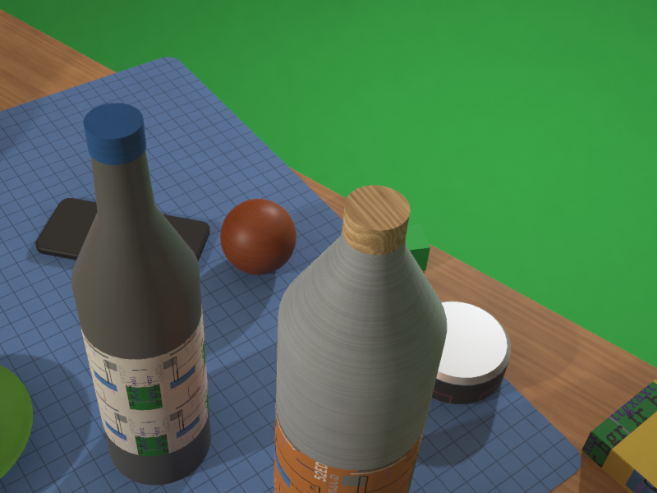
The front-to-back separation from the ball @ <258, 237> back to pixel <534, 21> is 65.8 inches.
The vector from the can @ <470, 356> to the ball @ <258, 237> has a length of 7.9 inches.
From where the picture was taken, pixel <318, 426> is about 18.2 inches away.
